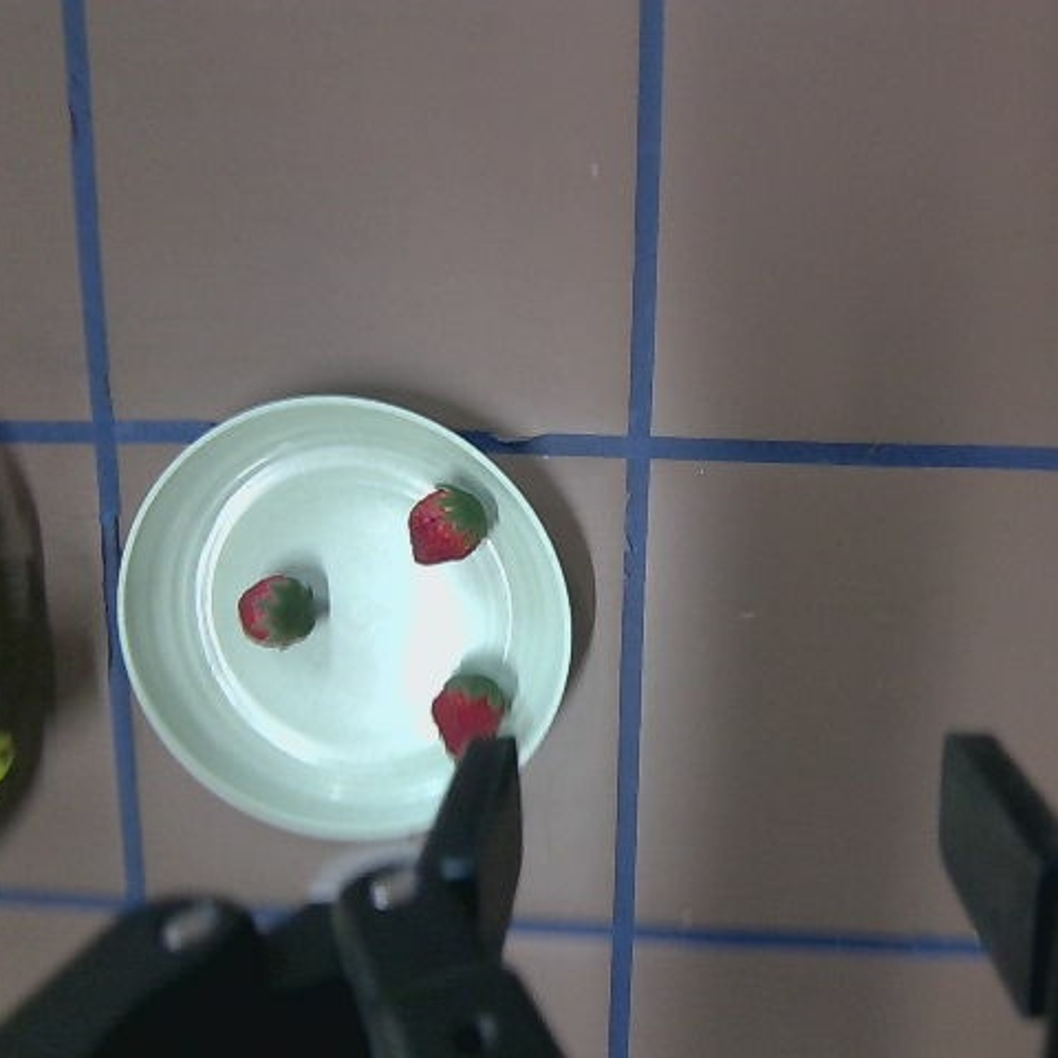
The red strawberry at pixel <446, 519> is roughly 0.032 m across.
